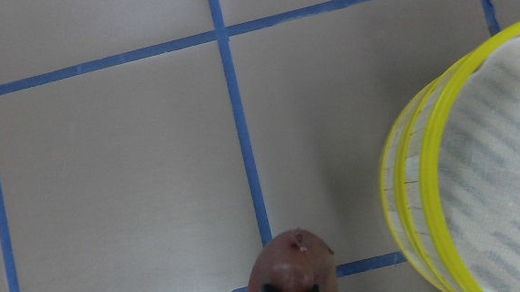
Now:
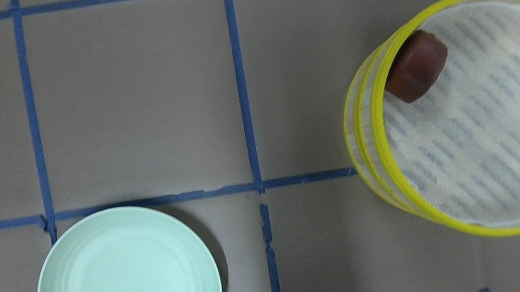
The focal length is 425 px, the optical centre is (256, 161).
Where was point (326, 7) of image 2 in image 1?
[344, 53]
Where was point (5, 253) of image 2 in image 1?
out of view
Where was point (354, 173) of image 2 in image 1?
[402, 260]
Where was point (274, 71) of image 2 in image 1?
[287, 138]
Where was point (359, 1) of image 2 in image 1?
[385, 40]
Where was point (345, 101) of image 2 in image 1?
[381, 166]
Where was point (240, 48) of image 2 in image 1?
[242, 113]
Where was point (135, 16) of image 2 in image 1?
[114, 88]
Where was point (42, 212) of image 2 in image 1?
out of view
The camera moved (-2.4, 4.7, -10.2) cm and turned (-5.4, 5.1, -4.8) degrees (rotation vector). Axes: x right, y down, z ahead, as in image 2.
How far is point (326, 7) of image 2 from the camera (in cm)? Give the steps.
Same point in image 1: (344, 53)
Lens distortion: small
With the camera's turn undone = (344, 53) rotated by (5.4, -5.1, 4.8) degrees = (318, 18)
Parallax in y = 18 − 7 = 11 px
Pixels from centre = 18 − 161 = -143 px
Depth = (focal length × move down − pixels from centre × move ahead) ÷ parallax = (425 × 4.7 − (-143) × (-10.2)) ÷ 11 = (1997.5 − 1458.6) ÷ 11 = 538.9 ÷ 11 = 49.0 cm
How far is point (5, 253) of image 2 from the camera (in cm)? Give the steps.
Same point in image 1: out of view, so can't triangulate
Depth ≈ 48.5 cm
